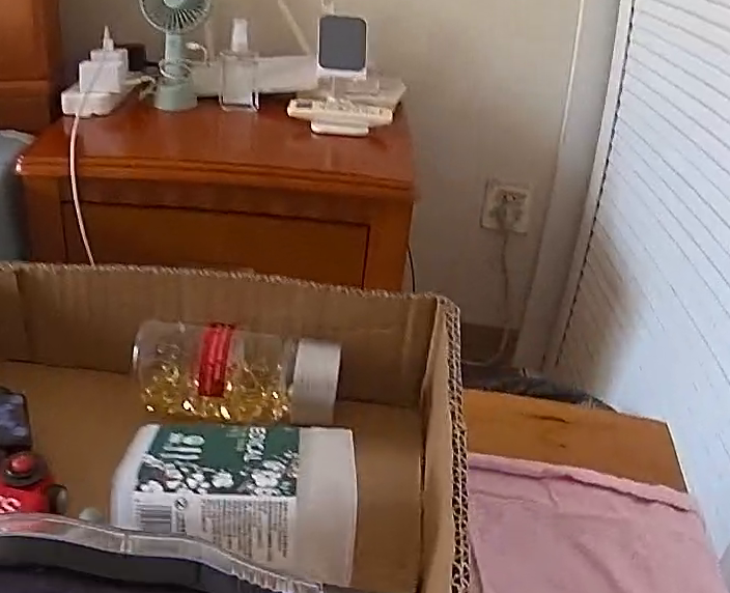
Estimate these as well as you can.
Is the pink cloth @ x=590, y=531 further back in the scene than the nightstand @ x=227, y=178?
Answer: no
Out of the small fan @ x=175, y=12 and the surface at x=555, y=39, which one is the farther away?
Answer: Probably the surface at x=555, y=39.
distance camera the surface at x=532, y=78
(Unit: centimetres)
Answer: 121.7 cm from the camera.
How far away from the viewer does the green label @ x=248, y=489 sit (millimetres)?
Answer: 245 mm or so.
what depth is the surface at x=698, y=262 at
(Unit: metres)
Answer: About 0.853 m.
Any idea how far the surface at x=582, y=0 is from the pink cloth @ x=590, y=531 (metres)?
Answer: I get 1.018 m.
